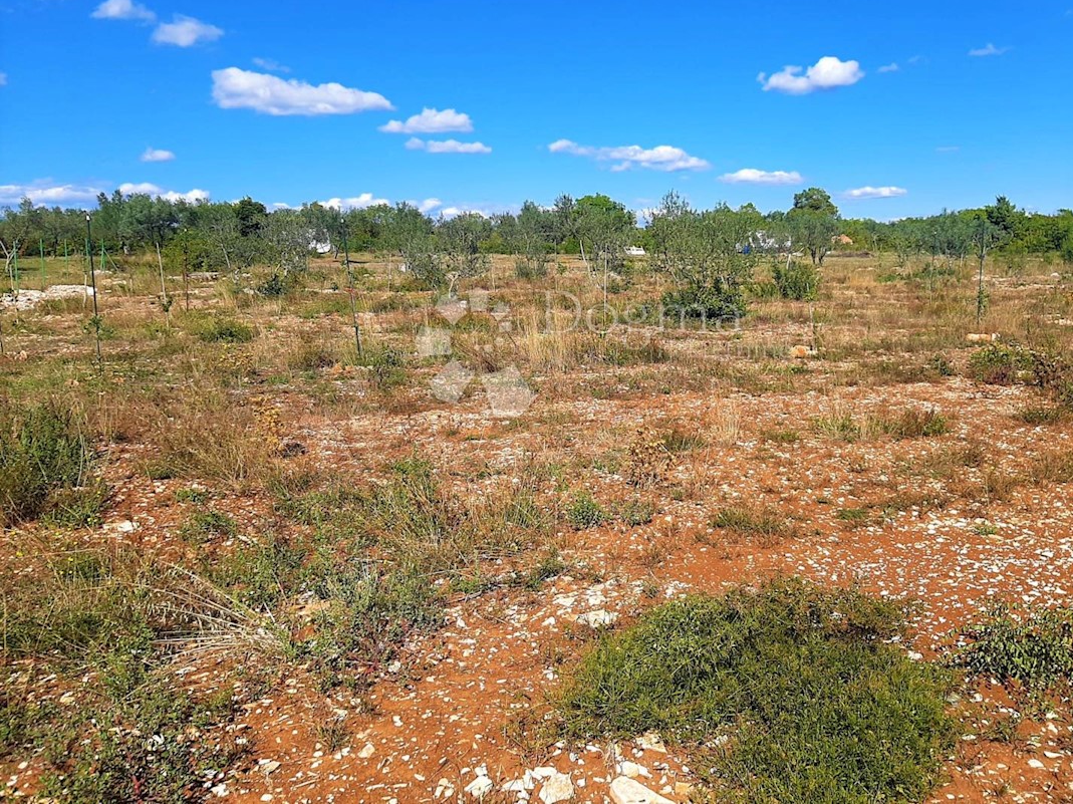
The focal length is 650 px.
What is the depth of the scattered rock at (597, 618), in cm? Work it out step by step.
Edge pixels: (577, 622), (618, 615)
Real span ≈ 26.1 cm
Span in pixels = √((618 - 577)² + (622 - 615)²) = 42 px
Depth = focal length × real span / span in pixels = 650 × 26.1 / 42 = 403.9 cm
